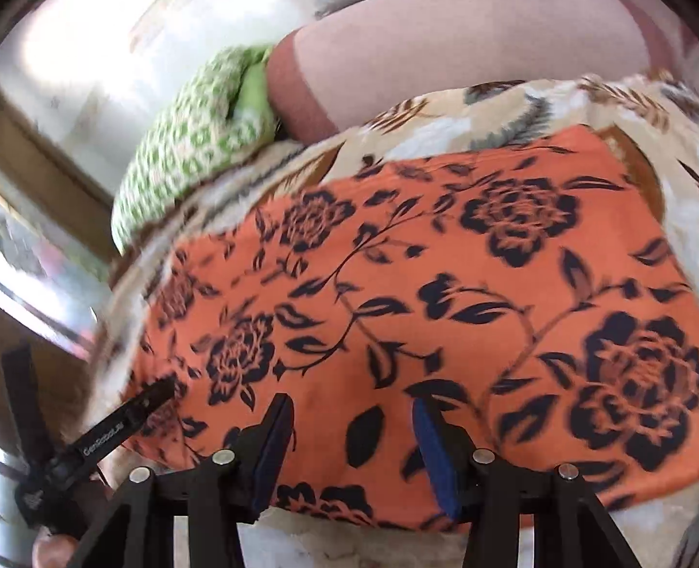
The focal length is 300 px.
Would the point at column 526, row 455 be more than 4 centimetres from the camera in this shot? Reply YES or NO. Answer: YES
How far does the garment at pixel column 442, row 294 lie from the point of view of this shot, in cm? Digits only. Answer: 16.1
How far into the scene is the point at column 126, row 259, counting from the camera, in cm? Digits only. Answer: 50.1
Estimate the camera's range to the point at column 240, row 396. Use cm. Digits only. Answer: 17.3
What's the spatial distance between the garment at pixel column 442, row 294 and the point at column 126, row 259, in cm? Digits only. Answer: 63.0
